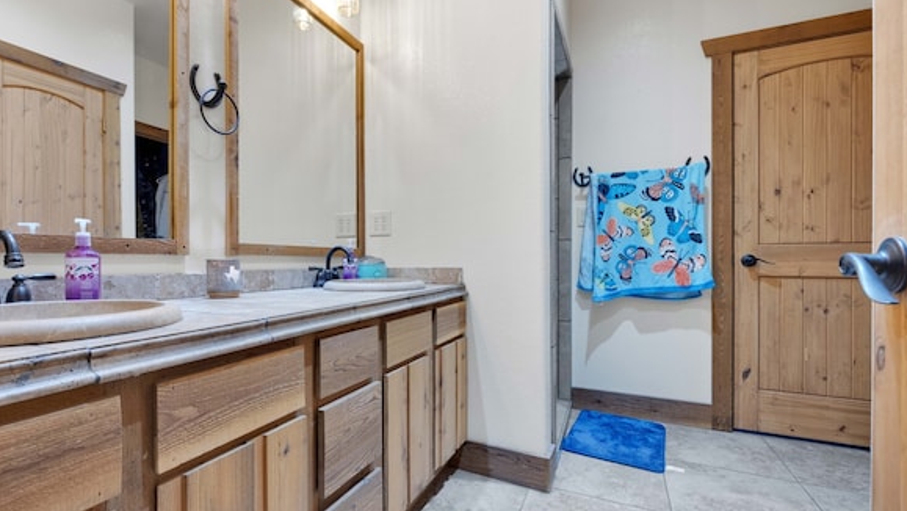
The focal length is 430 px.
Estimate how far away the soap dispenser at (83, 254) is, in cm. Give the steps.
Edge pixels: (83, 217), (82, 300)
True size ≈ 18.7 cm
Apparent size = sqrt((83 - 82)^2 + (300 - 217)^2) = 83 px
Depth = focal length * true size / apparent size = 430 * 18.7 / 83 = 96.9 cm
